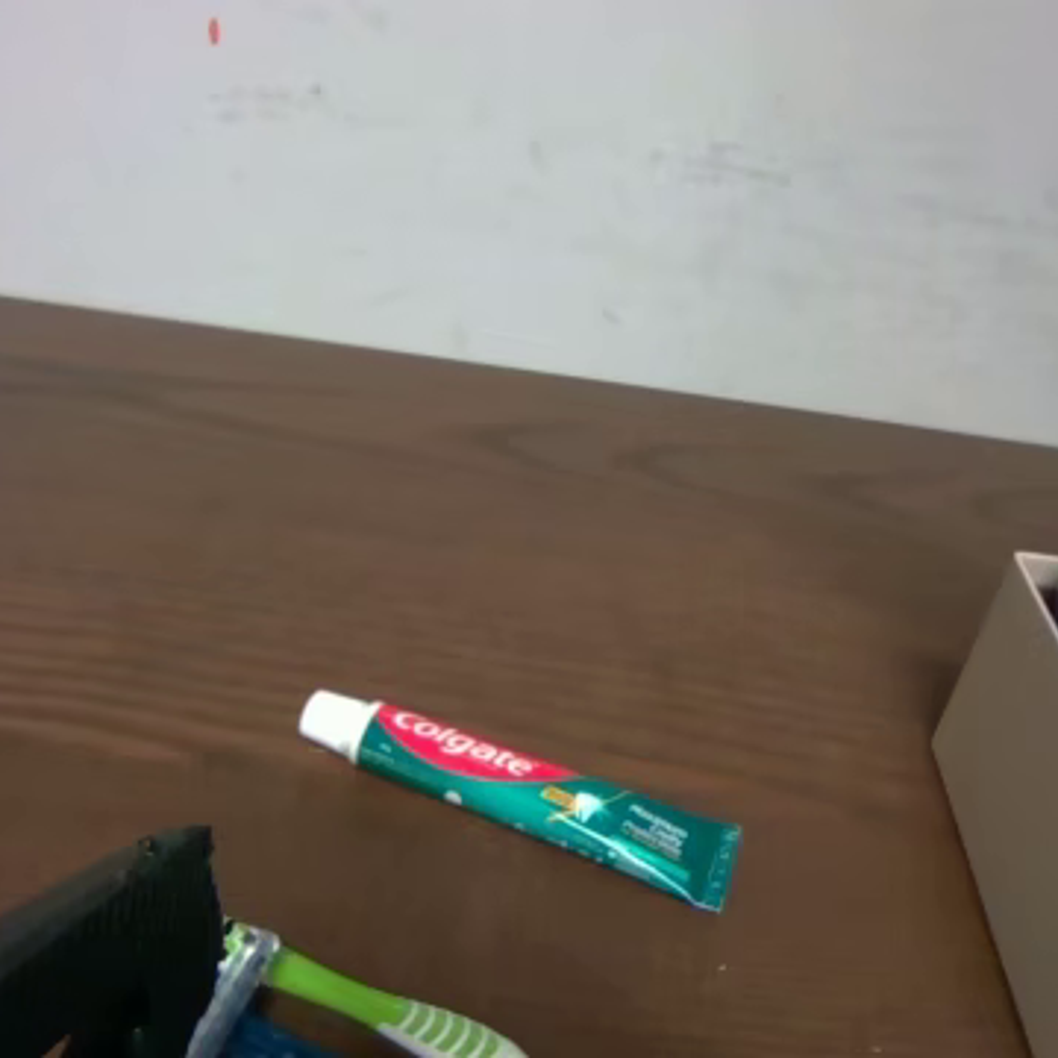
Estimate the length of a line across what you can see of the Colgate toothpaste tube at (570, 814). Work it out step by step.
True size ~ 14.6 cm
Edge pixels: (300, 719), (730, 870)
Size in pixels = sqrt((730 - 300)**2 + (870 - 719)**2) = 456 px
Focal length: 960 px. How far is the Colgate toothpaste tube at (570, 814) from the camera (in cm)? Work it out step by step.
Distance = focal length * true size / size in pixels = 960 * 14.6 / 456 = 30.7 cm
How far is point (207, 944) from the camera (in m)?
0.092
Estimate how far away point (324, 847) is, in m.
0.286
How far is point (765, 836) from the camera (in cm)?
32.1
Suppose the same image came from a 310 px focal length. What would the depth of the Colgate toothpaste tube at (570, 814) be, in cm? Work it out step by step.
Distance = focal length * true size / size in pixels = 310 * 14.6 / 456 = 9.9 cm
